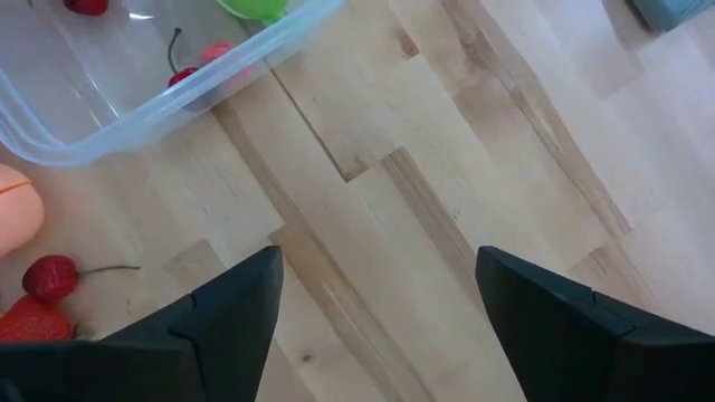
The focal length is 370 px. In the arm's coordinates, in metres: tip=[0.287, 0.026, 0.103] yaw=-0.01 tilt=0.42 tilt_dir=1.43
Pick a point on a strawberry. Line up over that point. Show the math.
Strawberry: pixel (34, 322)
Going straight down, the gripper lands at: (362, 240)
Error right in the picture: about -0.168 m
Error up in the picture: about -0.040 m
Picture right, in the arm's axes = (cos(yaw), sin(yaw)) = (cos(-0.01), sin(-0.01)) = (1.000, -0.010)
Picture up, in the arm's axes = (-sin(yaw), cos(yaw)) = (0.010, 1.000)
Move = error right * picture right + error up * picture up = -0.168 * (1.000, -0.010) + (-0.040) * (0.010, 1.000) = (-0.168, -0.038) m
Target = tip + move = (0.287, 0.026) + (-0.168, -0.038) = (0.119, -0.012) m
Length of the move = sqrt((-0.168)^2 + (-0.038)^2) = 0.172 m
Already lined up (within 0.02 m)? 0.172 >= 0.02, so no
